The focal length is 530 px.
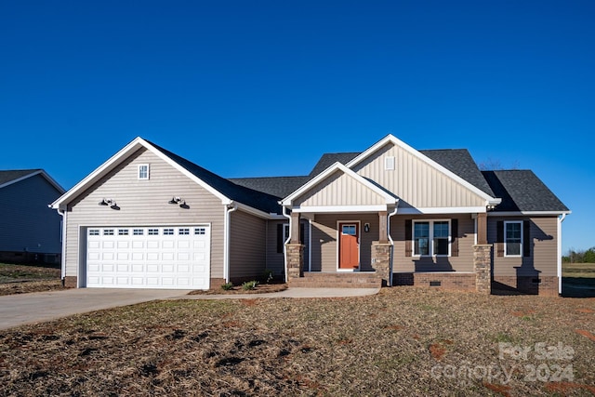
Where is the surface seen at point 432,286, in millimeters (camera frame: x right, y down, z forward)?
(4538, 2963, 17719)

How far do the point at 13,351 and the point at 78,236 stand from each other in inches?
493

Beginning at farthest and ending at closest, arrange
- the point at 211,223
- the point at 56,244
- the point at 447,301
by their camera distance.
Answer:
the point at 56,244 > the point at 211,223 > the point at 447,301

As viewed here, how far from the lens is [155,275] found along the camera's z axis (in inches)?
737

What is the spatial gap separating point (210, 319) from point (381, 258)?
8.21 meters

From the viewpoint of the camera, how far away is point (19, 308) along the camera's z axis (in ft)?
42.8

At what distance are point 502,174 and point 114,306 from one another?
17044 millimetres

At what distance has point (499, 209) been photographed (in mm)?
19891

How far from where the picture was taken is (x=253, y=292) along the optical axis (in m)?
16.3

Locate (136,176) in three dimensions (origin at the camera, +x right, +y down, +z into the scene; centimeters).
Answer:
(-587, -81, 1922)

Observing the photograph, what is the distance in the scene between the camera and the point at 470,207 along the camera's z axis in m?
18.2

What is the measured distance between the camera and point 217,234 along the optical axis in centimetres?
1819

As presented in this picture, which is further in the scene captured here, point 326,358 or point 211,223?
point 211,223

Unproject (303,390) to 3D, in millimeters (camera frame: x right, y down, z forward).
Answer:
(70, 2220, 6121)

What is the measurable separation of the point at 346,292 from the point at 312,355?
841cm

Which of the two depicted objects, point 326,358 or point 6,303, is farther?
point 6,303

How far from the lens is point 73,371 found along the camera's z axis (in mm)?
6672

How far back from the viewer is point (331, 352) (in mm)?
7820

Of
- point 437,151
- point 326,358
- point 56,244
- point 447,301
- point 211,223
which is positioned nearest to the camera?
point 326,358

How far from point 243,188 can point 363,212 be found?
21.2ft

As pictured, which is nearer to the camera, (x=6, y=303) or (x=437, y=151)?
(x=6, y=303)

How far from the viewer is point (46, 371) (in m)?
6.62

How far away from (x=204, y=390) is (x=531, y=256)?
1670 centimetres
